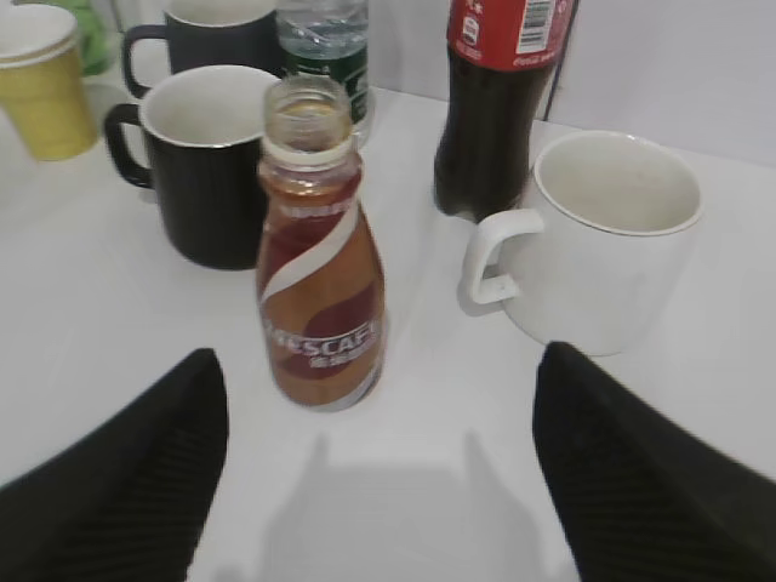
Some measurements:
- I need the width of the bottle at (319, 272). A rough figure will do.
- I'd put it at 4 centimetres.
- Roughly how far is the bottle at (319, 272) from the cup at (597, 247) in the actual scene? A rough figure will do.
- Straight line: 13 centimetres.
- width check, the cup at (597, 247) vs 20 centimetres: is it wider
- Nope.
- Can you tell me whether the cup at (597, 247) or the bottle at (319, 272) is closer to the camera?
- The bottle is nearer.
